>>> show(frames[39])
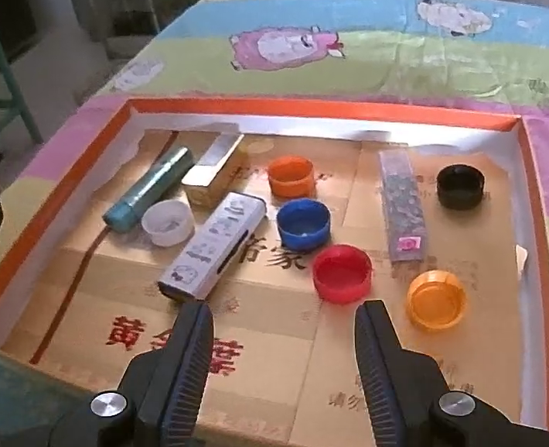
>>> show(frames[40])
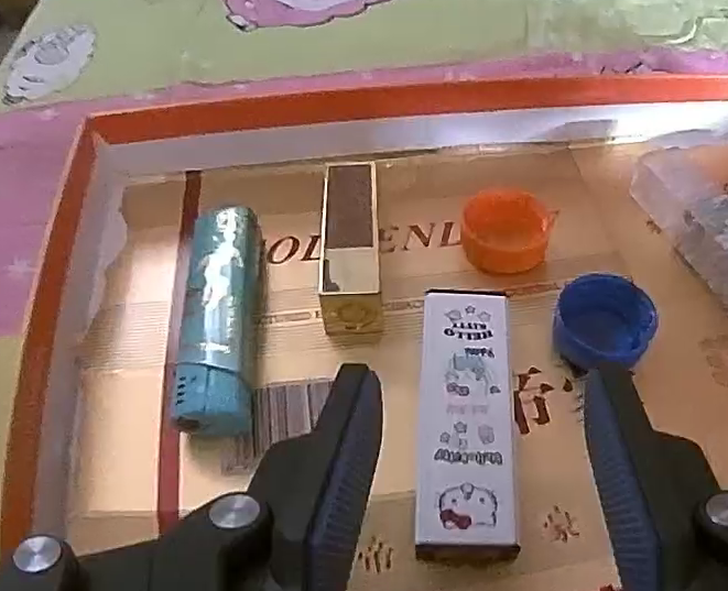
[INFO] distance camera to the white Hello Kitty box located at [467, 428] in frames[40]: 16.8 centimeters
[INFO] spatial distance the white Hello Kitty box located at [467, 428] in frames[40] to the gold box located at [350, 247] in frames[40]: 6.5 centimeters
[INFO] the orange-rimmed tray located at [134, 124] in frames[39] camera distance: 37.1 centimeters
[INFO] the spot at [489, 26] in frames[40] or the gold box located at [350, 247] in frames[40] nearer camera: The gold box located at [350, 247] in frames[40]
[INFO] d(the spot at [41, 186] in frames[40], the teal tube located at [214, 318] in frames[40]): 11.9 centimeters
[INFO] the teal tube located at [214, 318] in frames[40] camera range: 19.3 centimeters
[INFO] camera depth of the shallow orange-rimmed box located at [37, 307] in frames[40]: 18.2 centimeters
